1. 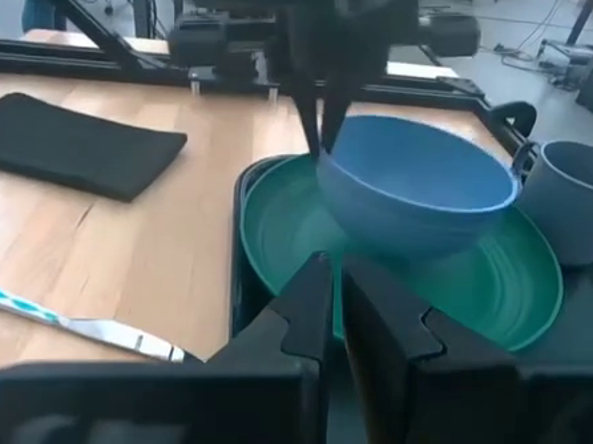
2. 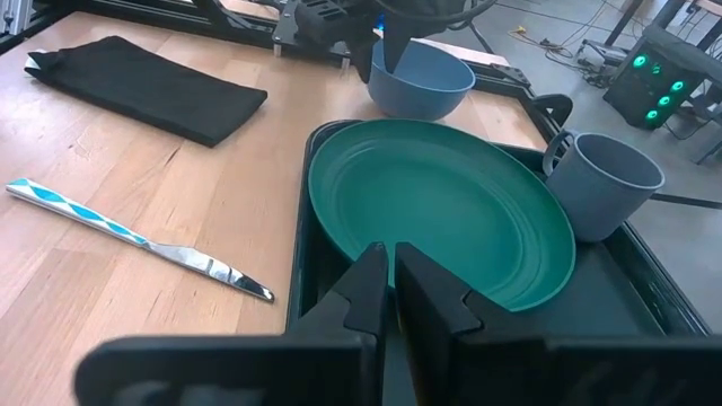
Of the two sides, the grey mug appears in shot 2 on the right.
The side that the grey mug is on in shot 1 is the right.
